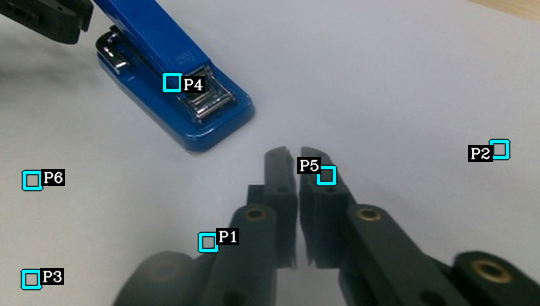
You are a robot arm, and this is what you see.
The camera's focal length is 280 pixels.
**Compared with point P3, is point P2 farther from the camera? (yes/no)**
Yes

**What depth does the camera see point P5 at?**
About 83 mm.

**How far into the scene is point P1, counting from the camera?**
129 mm from the camera.

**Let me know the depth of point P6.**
153 mm, roughly.

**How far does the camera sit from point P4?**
Roughly 148 mm.

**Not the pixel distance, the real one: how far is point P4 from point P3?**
They're about 112 mm apart.

